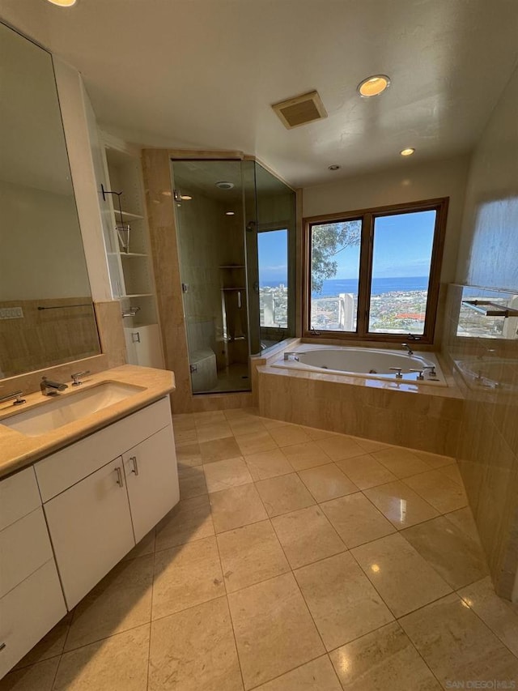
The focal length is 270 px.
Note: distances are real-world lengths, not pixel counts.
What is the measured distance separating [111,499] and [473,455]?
6.47 feet

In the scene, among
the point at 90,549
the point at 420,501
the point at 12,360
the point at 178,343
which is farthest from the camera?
the point at 178,343

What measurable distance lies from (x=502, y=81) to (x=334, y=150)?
1122mm

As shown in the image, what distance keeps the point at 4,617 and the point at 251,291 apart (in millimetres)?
2640

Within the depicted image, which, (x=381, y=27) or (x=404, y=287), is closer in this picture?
(x=381, y=27)

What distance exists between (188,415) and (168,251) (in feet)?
5.41

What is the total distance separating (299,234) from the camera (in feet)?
11.1

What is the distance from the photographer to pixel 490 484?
1308 mm

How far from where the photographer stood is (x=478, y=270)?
1927 millimetres

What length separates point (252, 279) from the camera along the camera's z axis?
9.51 ft

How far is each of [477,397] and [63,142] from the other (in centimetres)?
283

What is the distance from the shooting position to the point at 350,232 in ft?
10.4

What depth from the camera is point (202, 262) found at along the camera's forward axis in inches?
120

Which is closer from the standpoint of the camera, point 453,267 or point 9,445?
point 9,445

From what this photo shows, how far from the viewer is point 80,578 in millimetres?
1035

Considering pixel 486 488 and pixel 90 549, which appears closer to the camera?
pixel 90 549

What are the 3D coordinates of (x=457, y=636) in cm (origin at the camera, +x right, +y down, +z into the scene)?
(75, 109, 100)

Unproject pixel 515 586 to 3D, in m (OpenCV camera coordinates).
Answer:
(1.05, 0.99, 1.09)

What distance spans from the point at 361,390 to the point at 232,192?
236 cm

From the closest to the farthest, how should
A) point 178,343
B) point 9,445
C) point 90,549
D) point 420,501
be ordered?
point 9,445 < point 90,549 < point 420,501 < point 178,343

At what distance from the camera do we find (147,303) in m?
2.54

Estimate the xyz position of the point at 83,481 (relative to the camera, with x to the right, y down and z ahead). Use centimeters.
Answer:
(-68, 53, 103)

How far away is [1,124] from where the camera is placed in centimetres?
132
